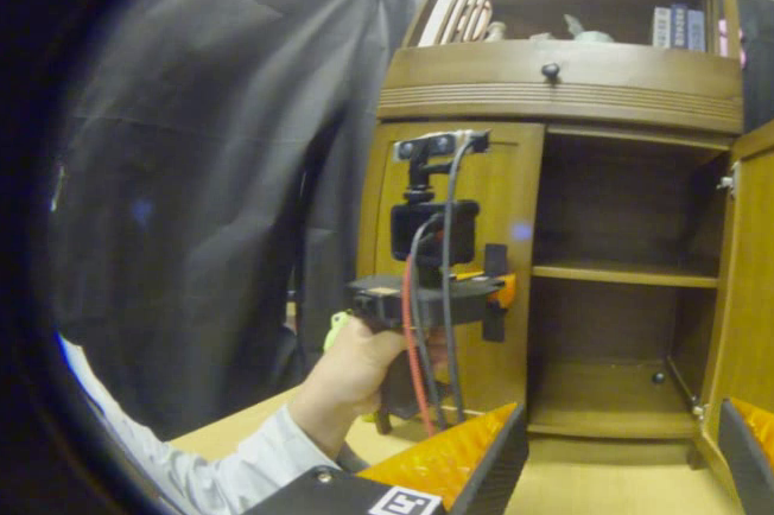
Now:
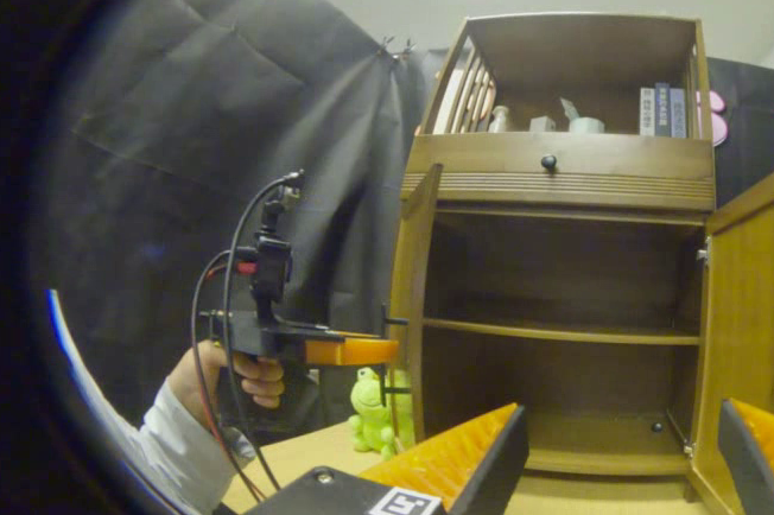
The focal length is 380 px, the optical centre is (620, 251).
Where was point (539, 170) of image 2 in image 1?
[539, 80]
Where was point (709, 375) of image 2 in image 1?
[729, 325]
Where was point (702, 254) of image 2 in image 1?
[725, 182]
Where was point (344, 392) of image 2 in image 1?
[320, 340]
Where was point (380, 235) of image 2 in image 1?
[359, 164]
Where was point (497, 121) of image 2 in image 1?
[492, 37]
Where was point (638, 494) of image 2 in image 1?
[638, 454]
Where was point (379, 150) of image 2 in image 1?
[362, 76]
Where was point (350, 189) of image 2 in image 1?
[328, 118]
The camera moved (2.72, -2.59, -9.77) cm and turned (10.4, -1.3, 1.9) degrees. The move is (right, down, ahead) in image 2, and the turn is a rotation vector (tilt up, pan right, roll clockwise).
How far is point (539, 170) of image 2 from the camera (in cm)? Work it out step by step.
Match in image 1: (539, 80)
Lens distortion: too large to triangulate
Depth by eye ≈ 66.3 cm
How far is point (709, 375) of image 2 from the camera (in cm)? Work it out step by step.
Match in image 1: (729, 325)
Lens distortion: too large to triangulate
Depth by eye ≈ 60.0 cm
